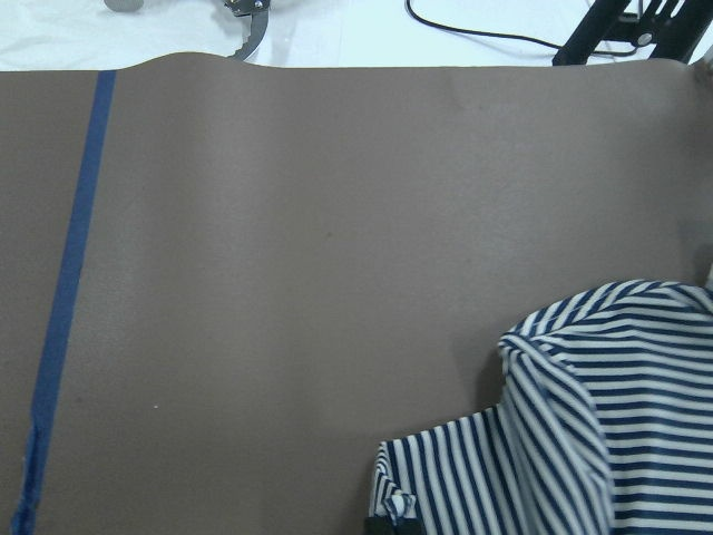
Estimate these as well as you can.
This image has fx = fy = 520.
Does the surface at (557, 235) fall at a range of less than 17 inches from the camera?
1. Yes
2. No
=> 1
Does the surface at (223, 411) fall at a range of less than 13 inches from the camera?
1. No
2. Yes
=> 2
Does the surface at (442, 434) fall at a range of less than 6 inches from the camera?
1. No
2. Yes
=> 1
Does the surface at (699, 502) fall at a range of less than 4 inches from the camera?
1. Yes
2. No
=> 2
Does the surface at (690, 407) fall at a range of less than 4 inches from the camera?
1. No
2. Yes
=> 1
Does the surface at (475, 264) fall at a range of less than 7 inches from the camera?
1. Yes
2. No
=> 2
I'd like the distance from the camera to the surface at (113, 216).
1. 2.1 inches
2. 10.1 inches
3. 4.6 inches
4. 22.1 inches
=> 2
